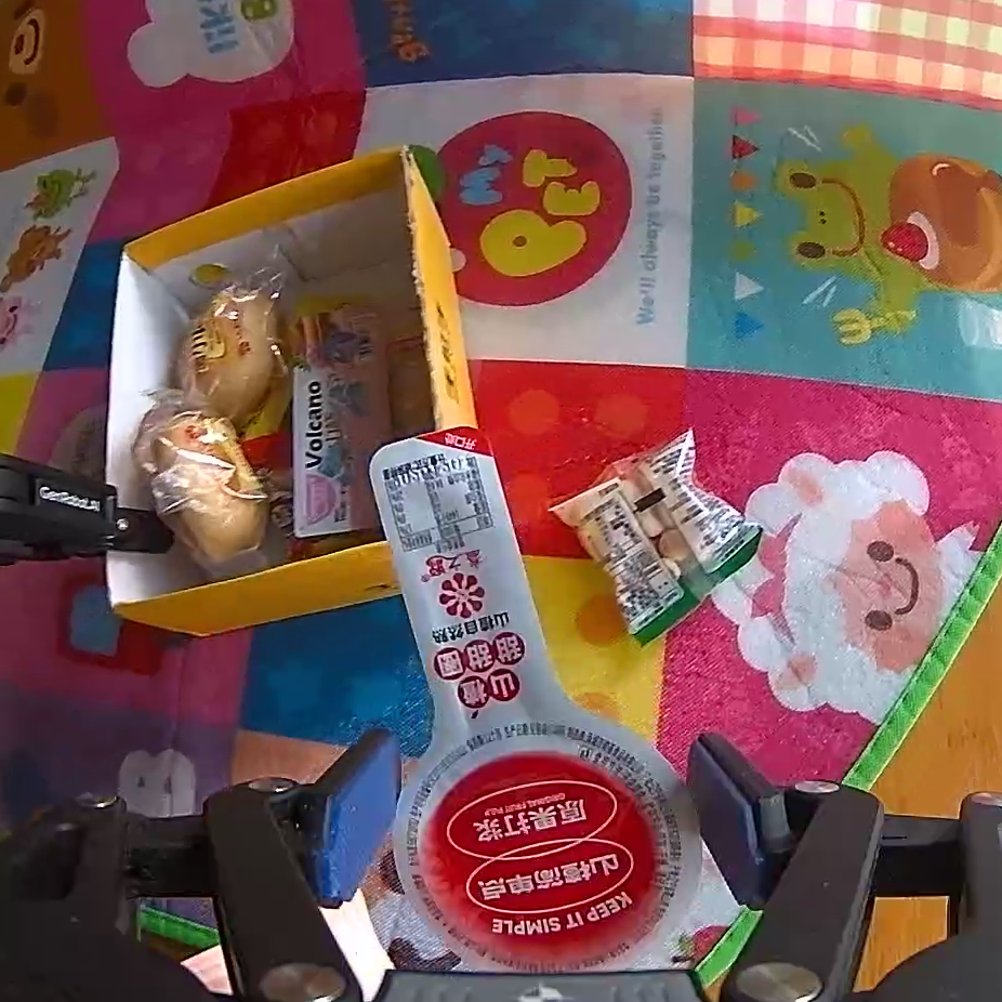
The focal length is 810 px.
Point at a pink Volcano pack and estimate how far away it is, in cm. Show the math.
Position in the image: (331, 456)
Opposite edges: (291, 422), (392, 419)
Size in pixels = √((392 - 291)² + (422 - 419)²) = 101 px
Actual size ≈ 4.5 cm
Depth = focal length · actual size / size in pixels = 810 · 4.5 / 101 = 36.1 cm
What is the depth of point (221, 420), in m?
0.332
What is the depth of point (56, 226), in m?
0.465
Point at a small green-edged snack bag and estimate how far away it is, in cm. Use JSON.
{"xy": [656, 531], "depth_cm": 34.1}
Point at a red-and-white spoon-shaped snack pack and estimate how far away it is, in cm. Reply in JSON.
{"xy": [510, 748], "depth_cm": 12.5}
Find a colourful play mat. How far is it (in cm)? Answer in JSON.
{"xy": [856, 261], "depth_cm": 36.8}
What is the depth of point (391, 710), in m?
0.355
